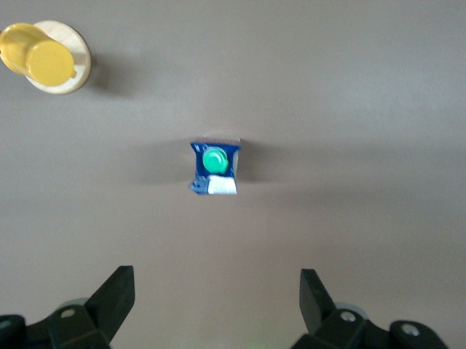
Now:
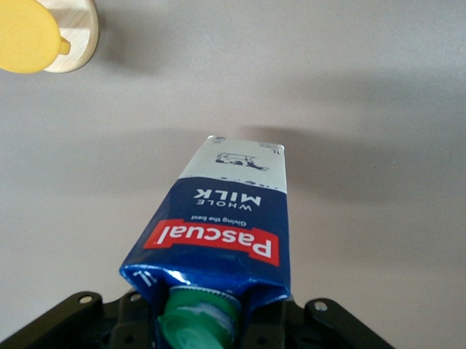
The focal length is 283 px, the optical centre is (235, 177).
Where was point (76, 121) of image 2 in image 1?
[67, 130]
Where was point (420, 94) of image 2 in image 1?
[304, 111]
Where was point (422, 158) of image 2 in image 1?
[312, 153]
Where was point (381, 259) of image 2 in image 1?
[296, 229]
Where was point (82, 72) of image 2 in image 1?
[76, 94]
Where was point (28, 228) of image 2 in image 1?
[13, 220]
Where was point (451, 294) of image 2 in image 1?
[346, 253]
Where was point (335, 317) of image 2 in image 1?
on the gripper
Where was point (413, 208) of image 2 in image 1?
[311, 188]
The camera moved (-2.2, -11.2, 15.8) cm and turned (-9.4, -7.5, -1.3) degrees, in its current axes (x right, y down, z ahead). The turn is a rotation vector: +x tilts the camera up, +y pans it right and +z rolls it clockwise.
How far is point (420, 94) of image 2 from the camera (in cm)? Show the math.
In image 1: (304, 111)
Lens distortion: small
Without the rotation = (304, 111) rotated by (9.4, 7.5, 1.3) degrees = (352, 58)
Shift in x = 352 - 420 = -68 px
Pixels from centre = 352 - 235 = 117 px
Depth = (focal length * move right - pixels from centre * move ahead) / shift = (283 * (-2.2) - 117 * 15.8) / (-68) = (-622.6 - 1848.6) / (-68) = -2471.2 / (-68) = 36.3 cm
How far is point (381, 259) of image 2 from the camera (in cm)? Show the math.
In image 1: (296, 229)
Lens distortion: small
Without the rotation = (296, 229) rotated by (9.4, 7.5, 1.3) degrees = (334, 185)
Shift in y = 185 - 259 = -74 px
Pixels from centre = 185 - 177 = 8 px
Depth = (focal length * move down - pixels from centre * move ahead) / shift = (283 * (-11.2) - 8 * 15.8) / (-74) = (-3169.6 - 126.4) / (-74) = -3296 / (-74) = 44.5 cm
